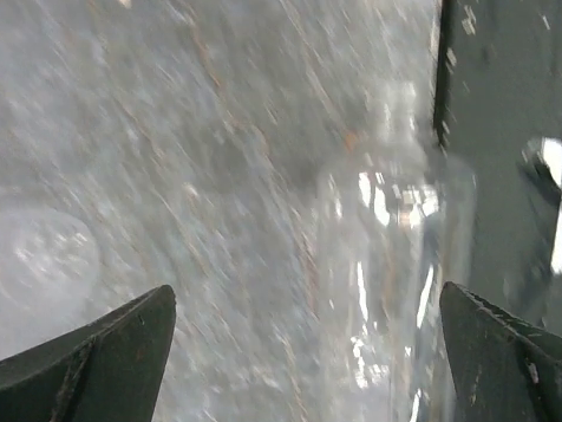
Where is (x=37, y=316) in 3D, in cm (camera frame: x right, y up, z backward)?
(-15.2, -6.6, -29.5)

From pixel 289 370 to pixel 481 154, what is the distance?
0.17 metres

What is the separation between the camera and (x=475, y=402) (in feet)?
0.37

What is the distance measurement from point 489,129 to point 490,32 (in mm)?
44

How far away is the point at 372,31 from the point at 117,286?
0.20m

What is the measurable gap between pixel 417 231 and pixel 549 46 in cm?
10.5

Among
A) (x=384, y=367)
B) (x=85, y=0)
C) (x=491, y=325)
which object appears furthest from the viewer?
(x=384, y=367)

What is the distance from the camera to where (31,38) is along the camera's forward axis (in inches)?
9.63

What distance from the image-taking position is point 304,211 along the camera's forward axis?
0.25 meters

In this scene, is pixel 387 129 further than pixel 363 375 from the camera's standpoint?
No

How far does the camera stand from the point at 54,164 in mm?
263

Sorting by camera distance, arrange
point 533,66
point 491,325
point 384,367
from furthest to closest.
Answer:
point 384,367
point 533,66
point 491,325

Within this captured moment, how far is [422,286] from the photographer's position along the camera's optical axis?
9.79 inches

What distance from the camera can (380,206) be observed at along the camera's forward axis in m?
0.24

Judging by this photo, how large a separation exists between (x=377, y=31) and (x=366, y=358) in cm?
17.9

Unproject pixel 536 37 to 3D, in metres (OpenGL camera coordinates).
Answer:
(0.116, 0.079, -0.205)

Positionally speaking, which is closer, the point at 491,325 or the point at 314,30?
the point at 491,325

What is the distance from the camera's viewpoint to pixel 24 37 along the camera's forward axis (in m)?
0.24

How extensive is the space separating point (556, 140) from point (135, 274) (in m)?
0.24

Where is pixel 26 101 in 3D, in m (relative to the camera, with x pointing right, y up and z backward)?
(-0.134, 0.058, -0.254)

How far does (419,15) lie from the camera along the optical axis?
212 mm

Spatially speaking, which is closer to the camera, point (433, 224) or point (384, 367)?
point (433, 224)

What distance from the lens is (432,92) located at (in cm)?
22.1
